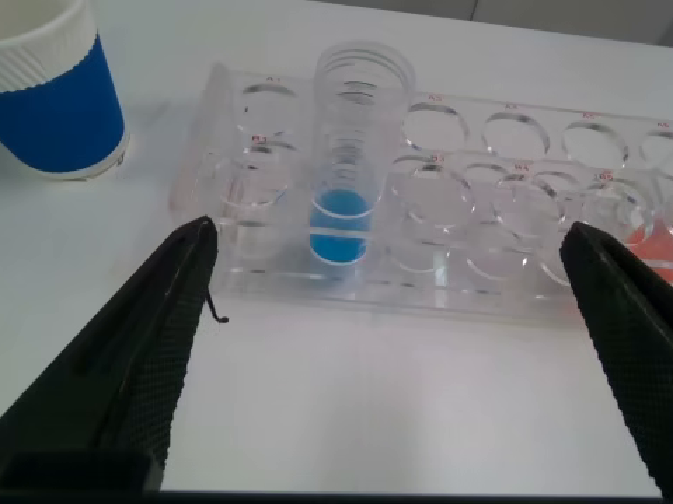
- In this image, is the spot at (48,270) over 300 mm away from the camera?
- no
- Which is further off, the spot at (555,80) or the spot at (13,328)?
- The spot at (555,80).
- quick q: the spot at (321,321) under 100 mm from the cam?
- no
